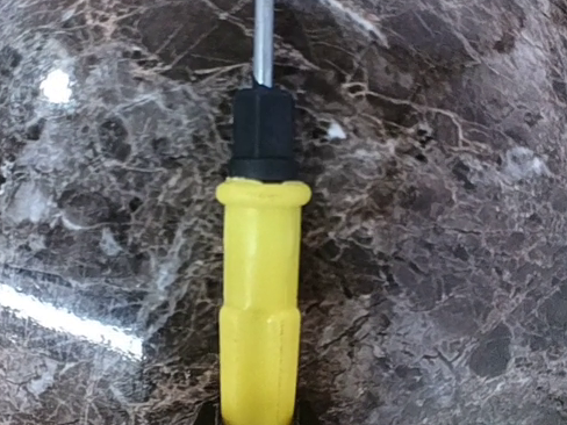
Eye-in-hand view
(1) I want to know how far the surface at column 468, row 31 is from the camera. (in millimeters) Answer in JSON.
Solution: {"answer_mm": 92}
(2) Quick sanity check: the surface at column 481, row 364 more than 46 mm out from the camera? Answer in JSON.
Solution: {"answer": true}
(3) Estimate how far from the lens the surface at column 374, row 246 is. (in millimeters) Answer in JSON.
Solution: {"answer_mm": 95}
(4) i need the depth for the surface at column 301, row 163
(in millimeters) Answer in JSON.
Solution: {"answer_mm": 91}
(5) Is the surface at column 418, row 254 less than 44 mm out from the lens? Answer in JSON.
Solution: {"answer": false}
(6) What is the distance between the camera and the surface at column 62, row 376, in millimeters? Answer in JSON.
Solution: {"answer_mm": 91}
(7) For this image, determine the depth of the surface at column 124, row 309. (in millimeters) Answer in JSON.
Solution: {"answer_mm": 91}
